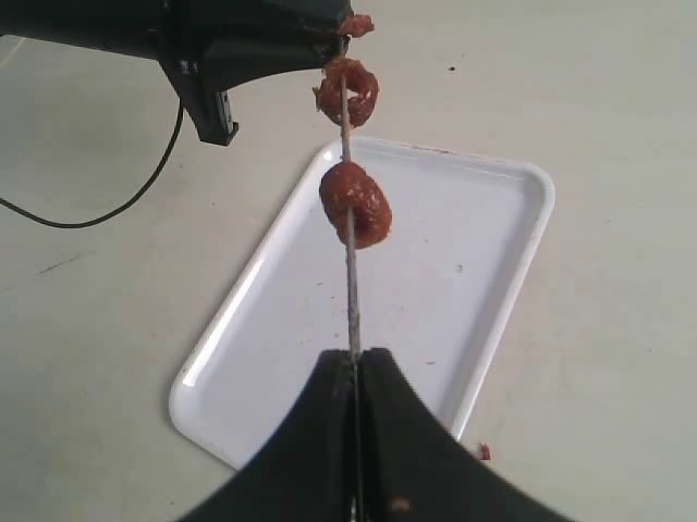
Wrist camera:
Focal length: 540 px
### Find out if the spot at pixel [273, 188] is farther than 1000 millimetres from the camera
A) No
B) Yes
A

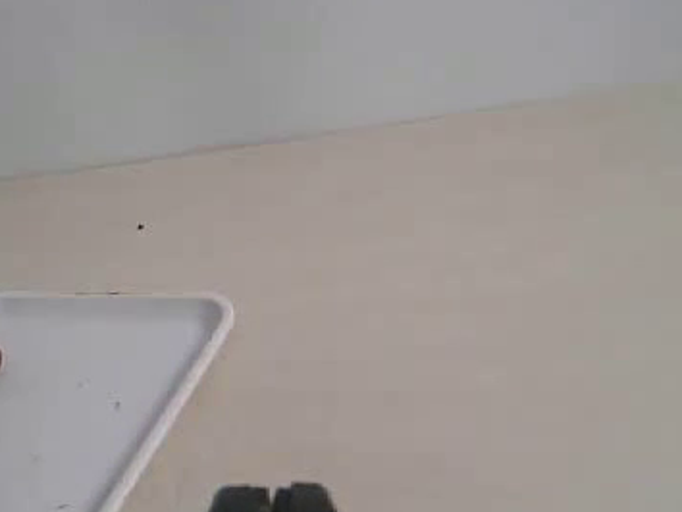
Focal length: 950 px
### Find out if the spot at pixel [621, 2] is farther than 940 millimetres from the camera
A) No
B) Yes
A

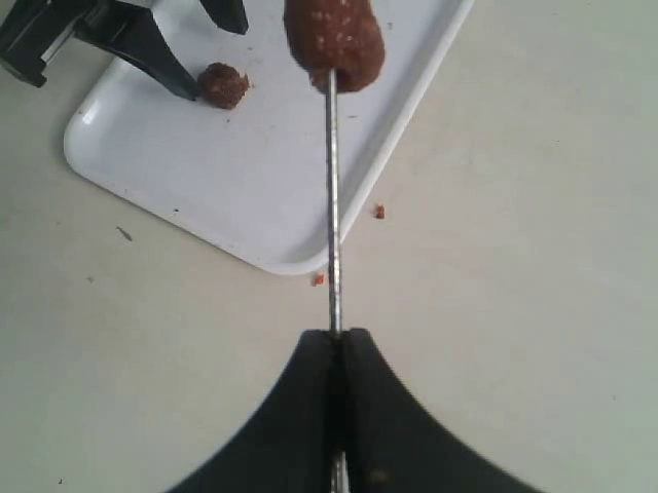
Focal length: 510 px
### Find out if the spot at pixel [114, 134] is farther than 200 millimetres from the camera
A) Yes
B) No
A

